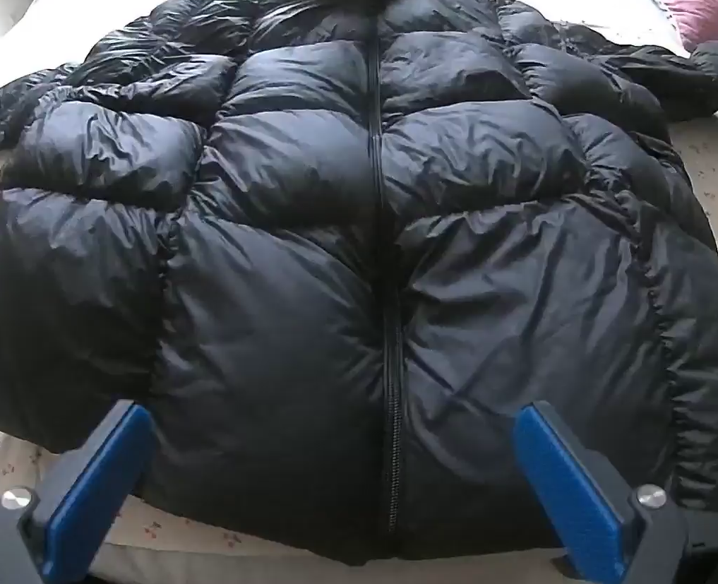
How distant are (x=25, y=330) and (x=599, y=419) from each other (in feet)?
1.03

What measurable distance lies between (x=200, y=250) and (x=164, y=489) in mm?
142

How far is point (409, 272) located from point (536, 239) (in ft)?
0.25

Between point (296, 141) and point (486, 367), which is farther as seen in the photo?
point (296, 141)

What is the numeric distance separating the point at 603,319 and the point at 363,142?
186mm

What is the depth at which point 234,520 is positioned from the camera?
0.662ft

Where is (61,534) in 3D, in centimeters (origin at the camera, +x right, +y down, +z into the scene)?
(-5.6, 4.7, 5.9)

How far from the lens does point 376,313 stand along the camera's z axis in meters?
0.24

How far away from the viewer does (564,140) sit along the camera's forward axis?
0.767 ft

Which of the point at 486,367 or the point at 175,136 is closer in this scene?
the point at 486,367

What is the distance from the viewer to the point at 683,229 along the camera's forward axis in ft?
0.68

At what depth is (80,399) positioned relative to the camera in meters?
0.21

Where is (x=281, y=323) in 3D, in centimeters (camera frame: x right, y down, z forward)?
(-4.0, 1.6, 22.3)

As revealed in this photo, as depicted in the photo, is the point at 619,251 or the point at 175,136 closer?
the point at 619,251

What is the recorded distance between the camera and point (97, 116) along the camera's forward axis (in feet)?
0.90

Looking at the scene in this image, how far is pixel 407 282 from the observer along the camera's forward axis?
0.25 m

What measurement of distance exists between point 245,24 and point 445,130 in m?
0.32

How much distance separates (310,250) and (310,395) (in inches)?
3.30

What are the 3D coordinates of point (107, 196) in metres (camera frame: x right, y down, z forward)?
(-0.167, -0.064, 0.250)

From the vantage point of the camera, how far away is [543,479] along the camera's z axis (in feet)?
0.33

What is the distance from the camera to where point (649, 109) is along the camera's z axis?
0.28m
